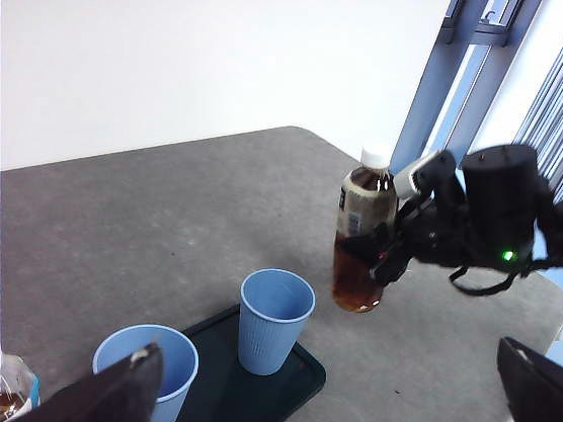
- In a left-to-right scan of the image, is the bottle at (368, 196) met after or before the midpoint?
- after
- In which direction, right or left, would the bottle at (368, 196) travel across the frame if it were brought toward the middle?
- left
